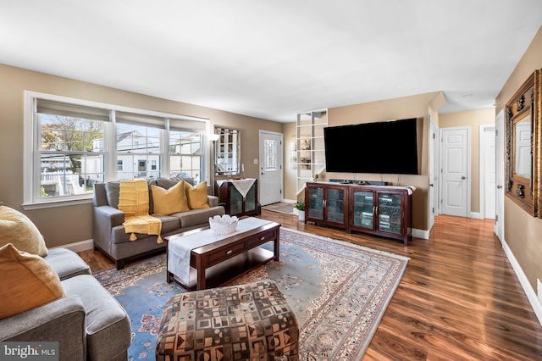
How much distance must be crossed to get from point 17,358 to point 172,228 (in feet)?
7.61

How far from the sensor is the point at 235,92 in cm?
397

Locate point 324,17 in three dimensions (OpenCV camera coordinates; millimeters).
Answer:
(426, -1291, 1951)

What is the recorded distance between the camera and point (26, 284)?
1.08 meters

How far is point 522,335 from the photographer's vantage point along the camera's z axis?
1.76 m

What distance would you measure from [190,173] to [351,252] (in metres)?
3.29

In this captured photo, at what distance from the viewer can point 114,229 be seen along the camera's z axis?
2.79 m

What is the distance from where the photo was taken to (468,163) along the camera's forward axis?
5246mm

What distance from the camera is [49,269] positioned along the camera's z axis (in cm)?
122

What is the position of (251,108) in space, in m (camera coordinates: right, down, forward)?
(-0.39, -1.50, 5.10)

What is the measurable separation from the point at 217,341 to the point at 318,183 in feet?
12.1

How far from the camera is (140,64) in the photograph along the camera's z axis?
2.85 m

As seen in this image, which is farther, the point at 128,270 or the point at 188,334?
the point at 128,270

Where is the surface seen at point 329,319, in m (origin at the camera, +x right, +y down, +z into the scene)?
(0.46, 1.08, 1.91)

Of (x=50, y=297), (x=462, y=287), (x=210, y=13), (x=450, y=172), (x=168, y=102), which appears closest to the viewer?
(x=50, y=297)

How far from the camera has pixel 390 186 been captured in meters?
4.18

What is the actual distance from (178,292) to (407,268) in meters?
2.51

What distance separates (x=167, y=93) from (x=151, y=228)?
2.25 m

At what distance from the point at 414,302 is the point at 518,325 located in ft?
2.23

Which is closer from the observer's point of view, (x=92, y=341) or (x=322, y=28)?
(x=92, y=341)

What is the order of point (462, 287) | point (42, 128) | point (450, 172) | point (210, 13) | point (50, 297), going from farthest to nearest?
1. point (450, 172)
2. point (42, 128)
3. point (462, 287)
4. point (210, 13)
5. point (50, 297)

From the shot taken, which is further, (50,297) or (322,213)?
(322,213)

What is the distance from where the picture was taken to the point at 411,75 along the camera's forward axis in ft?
10.4
